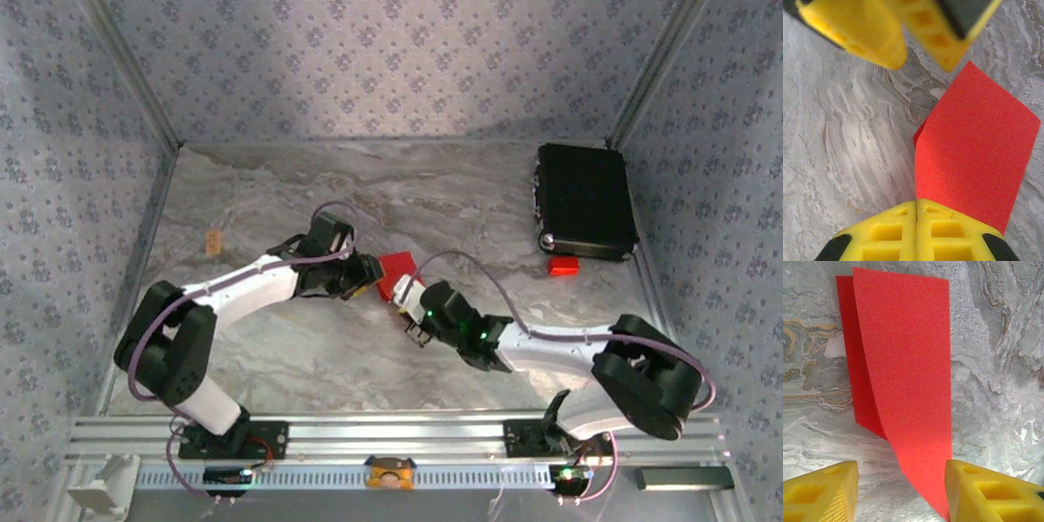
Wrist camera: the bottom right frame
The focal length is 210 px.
(1) Is the paper located at (906,369) less than 7 in away from the gripper tips or not? (Y/N)
Solution: Y.
